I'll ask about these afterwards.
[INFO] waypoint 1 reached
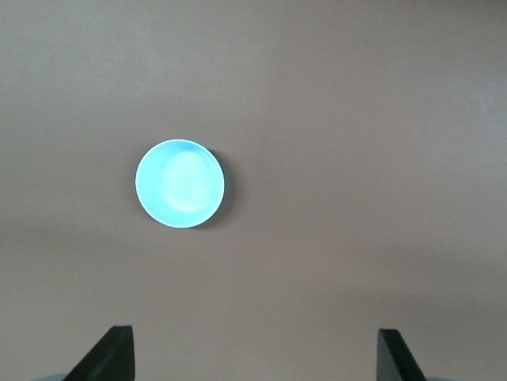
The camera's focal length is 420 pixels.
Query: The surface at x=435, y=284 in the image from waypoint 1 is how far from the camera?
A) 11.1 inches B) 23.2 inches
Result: B) 23.2 inches
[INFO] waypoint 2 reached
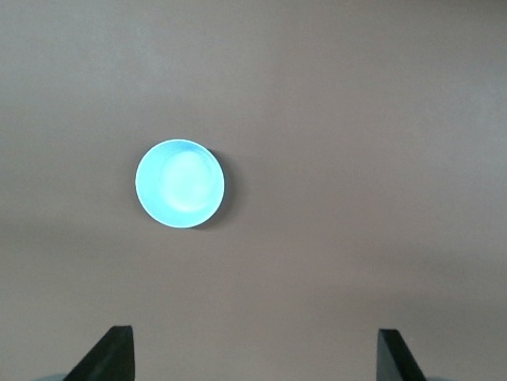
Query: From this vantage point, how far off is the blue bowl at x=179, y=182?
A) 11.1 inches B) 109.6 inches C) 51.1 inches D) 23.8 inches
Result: D) 23.8 inches
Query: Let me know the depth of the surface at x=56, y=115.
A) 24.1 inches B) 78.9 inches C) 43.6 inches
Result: A) 24.1 inches
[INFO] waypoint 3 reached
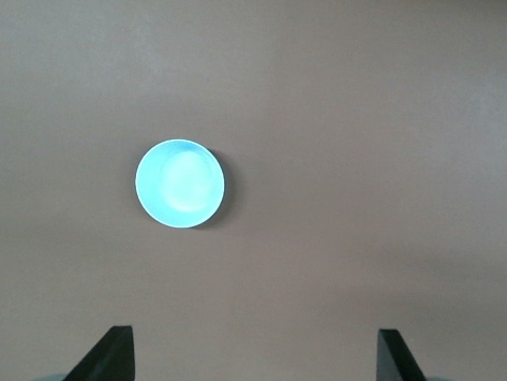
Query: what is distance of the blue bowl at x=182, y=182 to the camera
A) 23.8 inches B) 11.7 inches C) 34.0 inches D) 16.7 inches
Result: A) 23.8 inches
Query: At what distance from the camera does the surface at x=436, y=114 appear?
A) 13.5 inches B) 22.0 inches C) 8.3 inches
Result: B) 22.0 inches
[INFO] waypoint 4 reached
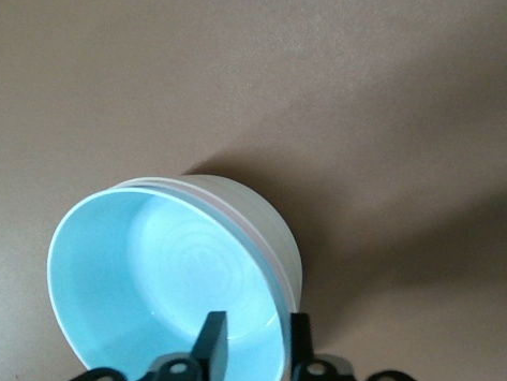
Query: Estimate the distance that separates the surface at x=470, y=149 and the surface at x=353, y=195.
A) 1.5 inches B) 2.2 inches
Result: B) 2.2 inches
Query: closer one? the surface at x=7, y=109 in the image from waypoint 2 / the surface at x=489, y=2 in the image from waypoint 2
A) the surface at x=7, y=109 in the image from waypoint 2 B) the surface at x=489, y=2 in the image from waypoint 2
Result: B) the surface at x=489, y=2 in the image from waypoint 2
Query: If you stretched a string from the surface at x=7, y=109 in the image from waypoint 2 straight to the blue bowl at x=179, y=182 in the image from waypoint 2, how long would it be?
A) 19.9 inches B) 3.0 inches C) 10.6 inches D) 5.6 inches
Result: C) 10.6 inches
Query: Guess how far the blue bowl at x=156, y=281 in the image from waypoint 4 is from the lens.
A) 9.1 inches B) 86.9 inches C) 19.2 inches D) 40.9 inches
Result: A) 9.1 inches
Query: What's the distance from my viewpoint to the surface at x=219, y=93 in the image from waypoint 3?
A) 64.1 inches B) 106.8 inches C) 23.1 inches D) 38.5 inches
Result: C) 23.1 inches
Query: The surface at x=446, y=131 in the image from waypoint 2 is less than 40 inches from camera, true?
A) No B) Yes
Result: B) Yes
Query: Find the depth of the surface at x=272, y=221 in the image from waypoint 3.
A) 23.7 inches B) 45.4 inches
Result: A) 23.7 inches
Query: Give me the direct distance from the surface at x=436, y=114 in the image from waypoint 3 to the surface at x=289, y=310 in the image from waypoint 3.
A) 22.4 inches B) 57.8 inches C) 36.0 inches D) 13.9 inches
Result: D) 13.9 inches
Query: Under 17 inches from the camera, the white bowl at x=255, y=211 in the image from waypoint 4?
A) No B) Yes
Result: B) Yes
